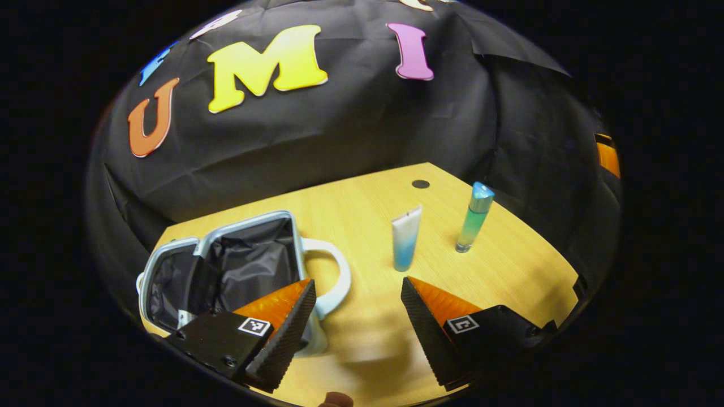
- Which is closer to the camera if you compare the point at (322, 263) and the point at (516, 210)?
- The point at (322, 263)
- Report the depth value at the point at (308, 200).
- 49 cm
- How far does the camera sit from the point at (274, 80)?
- 33 cm
